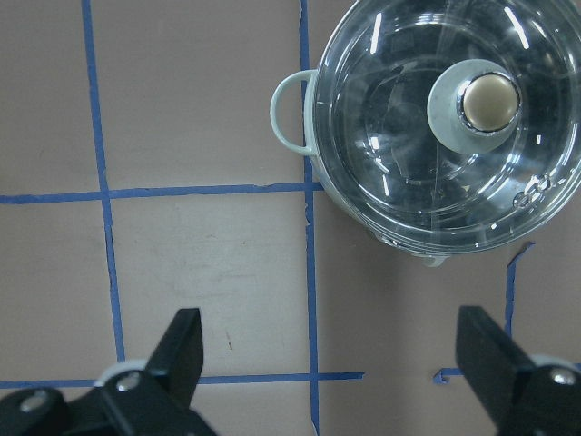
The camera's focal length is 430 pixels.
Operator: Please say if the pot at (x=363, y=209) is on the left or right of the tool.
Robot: Right.
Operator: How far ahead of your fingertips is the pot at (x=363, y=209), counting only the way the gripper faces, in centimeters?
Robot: 20.6 cm.
